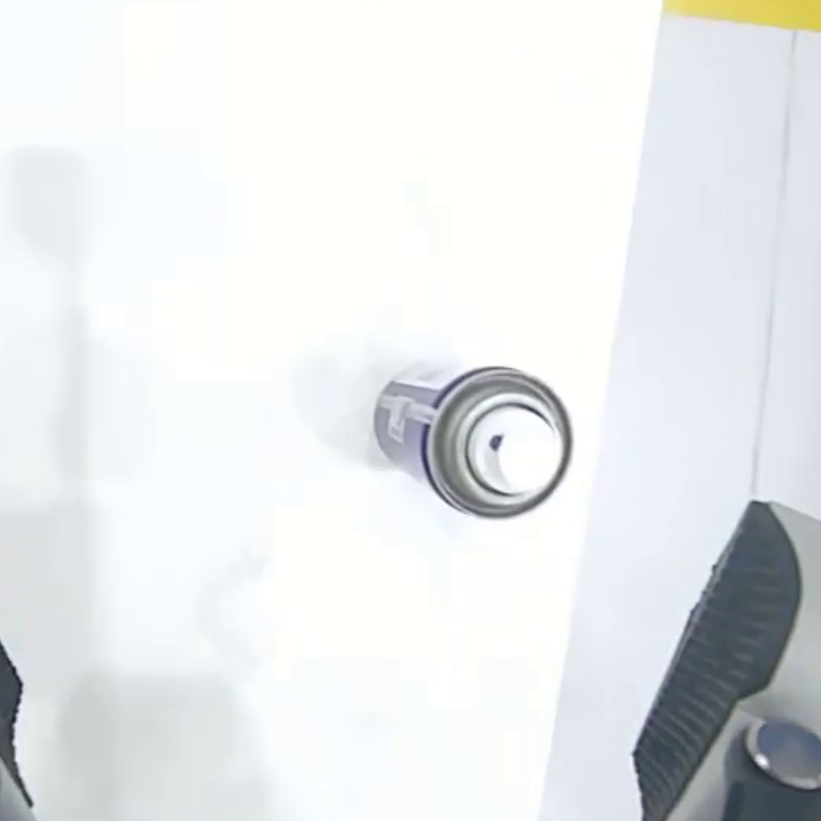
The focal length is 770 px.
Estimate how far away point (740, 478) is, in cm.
91.3
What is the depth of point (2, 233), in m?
0.26
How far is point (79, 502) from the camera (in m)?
0.29
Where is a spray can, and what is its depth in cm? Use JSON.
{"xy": [483, 438], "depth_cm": 20.2}
